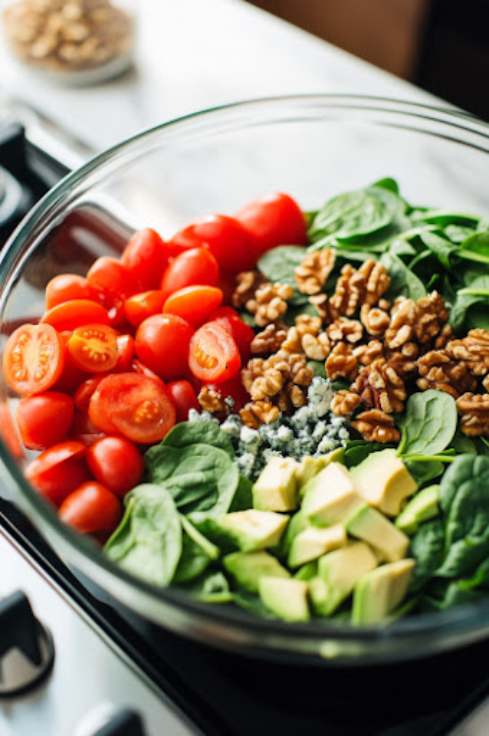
The avocado cube at (253,528) is how far from the camera?
It's roughly 42.8 cm from the lens.

I'm trying to figure out if the point at (389,276) or the spinach leaf at (148,535) is closer to the camera. Which?
Looks like the spinach leaf at (148,535).

What is the distance between the camera and the red tomato at (219,242)?
That's 53.8 cm.

Please identify which of the toasted walnut at (445,374) and the diced avocado at (340,575) is nearest the camera.
It looks like the diced avocado is nearer.

In this picture, how far from the camera is the point at (343,567)?
Roughly 41.1 cm from the viewpoint.

